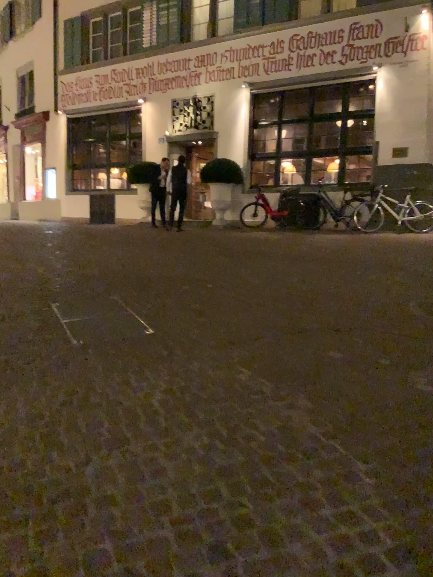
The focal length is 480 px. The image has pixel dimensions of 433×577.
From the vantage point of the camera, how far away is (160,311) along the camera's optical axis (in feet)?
15.0

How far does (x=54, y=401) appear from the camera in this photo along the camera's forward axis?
279 centimetres

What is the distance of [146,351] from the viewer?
357 cm

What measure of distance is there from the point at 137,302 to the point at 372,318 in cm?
228

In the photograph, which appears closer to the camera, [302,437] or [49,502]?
[49,502]

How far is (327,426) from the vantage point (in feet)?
8.34

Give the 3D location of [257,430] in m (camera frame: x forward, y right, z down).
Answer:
(2.49, 0.22, 0.77)

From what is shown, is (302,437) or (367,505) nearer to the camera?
(367,505)

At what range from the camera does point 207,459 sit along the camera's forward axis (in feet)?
7.34

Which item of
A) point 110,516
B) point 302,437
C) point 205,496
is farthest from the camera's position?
point 302,437

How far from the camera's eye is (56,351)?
3549 millimetres

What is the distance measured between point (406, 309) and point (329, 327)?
92cm

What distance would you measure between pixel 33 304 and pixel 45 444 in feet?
8.60

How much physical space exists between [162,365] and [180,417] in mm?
739

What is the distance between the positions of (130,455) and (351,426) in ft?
3.78

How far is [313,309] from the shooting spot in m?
4.64

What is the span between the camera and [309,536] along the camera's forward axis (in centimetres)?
178

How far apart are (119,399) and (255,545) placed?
1.32 meters

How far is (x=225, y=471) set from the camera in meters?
2.16

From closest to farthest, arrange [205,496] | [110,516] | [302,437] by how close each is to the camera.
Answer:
1. [110,516]
2. [205,496]
3. [302,437]

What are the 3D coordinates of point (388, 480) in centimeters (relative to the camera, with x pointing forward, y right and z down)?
(210, 75, 87)

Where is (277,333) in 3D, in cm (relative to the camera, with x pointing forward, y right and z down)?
(398, 51, 43)

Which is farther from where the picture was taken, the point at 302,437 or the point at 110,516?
the point at 302,437
